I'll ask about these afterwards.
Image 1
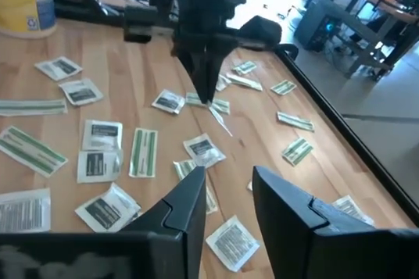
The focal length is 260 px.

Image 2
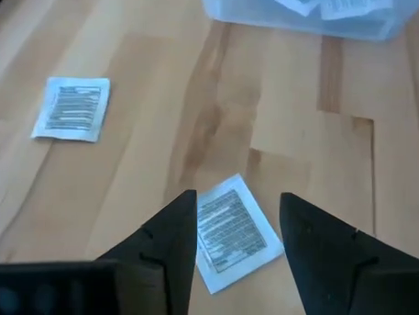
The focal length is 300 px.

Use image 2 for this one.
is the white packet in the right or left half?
left

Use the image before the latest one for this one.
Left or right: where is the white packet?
left

